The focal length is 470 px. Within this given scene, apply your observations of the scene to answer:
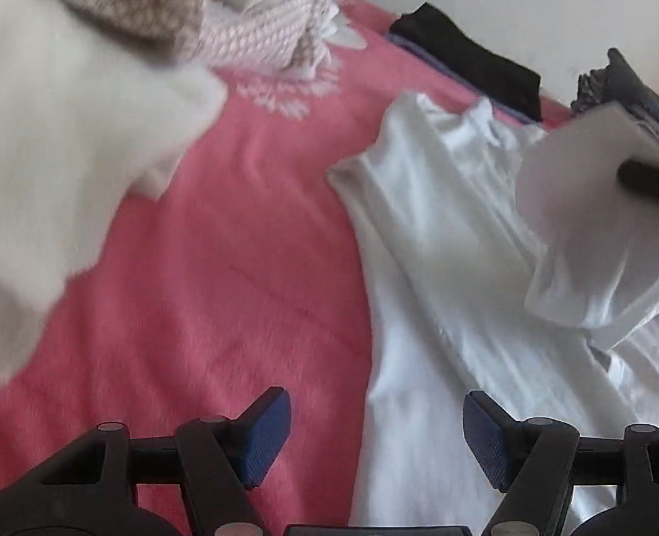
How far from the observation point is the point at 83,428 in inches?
7.20

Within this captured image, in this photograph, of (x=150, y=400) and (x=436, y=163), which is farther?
(x=436, y=163)

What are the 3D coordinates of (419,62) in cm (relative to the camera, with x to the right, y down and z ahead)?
(13.1, -31.5, 65.8)

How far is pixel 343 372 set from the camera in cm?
25.4

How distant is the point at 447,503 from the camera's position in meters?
0.22

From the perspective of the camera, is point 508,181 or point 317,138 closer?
point 317,138

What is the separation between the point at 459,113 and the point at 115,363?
0.53 meters

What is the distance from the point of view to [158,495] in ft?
0.55

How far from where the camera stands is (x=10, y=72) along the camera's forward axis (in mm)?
182

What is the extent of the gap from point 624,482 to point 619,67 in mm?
883

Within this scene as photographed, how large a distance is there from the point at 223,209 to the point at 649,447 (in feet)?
0.90

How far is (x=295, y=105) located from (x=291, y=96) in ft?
0.06

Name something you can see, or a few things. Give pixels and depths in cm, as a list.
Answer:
- white shirt (593, 241): 23.5 cm
- pink bedcover (226, 266): 27.3 cm

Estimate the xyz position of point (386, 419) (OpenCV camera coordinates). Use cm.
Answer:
(2.9, 8.0, 23.7)

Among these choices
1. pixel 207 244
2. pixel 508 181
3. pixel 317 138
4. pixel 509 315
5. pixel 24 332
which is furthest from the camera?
pixel 508 181

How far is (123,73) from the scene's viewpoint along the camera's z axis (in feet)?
0.92

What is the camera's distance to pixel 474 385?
0.899 ft

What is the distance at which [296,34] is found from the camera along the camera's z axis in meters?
0.42
